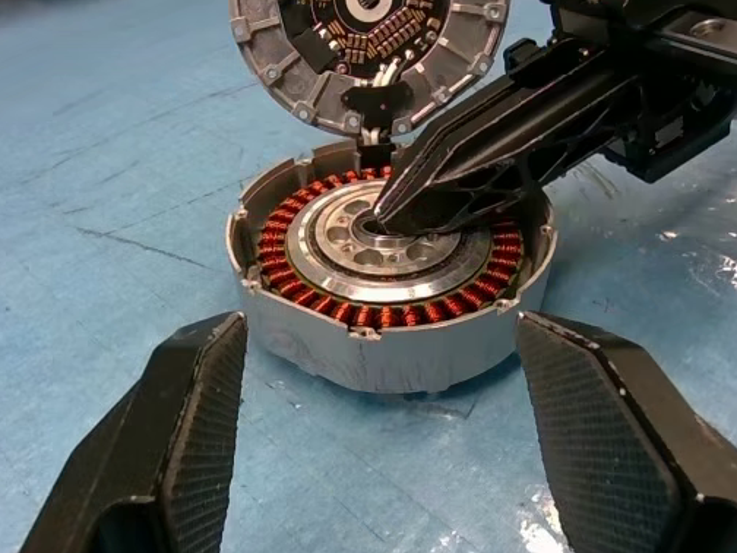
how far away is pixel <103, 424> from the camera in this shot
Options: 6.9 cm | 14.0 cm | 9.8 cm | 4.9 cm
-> 6.9 cm
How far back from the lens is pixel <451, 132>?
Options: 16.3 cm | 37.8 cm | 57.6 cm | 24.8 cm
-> 16.3 cm
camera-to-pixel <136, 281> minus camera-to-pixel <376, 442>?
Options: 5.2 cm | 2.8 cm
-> 5.2 cm
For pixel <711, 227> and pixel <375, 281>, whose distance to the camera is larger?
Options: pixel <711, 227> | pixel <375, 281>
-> pixel <711, 227>
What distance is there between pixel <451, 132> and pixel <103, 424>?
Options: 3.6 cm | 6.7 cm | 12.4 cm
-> 12.4 cm
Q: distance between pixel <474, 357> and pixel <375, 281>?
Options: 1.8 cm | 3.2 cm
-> 3.2 cm
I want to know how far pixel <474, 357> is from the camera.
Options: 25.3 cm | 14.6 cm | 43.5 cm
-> 14.6 cm
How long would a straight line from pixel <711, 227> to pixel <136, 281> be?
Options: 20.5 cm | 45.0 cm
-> 20.5 cm
